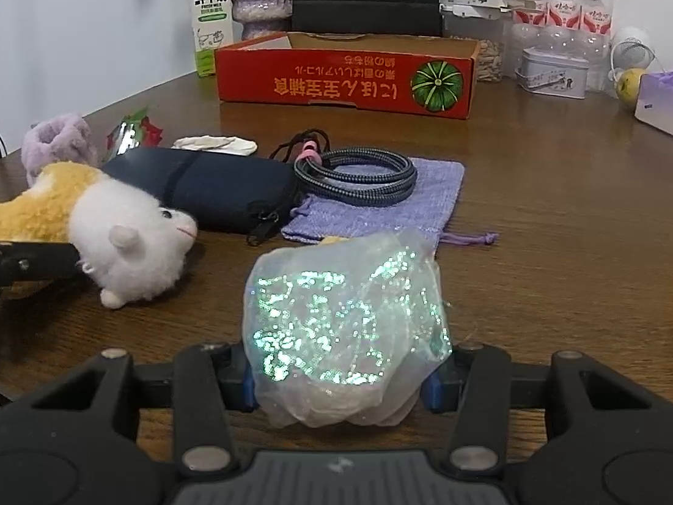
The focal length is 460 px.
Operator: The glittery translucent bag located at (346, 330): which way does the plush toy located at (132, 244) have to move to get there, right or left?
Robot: right
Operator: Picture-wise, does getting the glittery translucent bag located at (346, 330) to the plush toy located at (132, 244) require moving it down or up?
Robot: up
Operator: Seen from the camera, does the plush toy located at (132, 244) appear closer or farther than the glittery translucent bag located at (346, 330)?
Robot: farther
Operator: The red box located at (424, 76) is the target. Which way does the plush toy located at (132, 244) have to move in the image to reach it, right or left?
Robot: right
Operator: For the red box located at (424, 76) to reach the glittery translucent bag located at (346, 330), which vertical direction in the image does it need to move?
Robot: down
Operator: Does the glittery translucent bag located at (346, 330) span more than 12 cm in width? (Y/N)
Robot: N
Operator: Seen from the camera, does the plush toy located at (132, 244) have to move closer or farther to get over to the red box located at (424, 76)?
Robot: farther
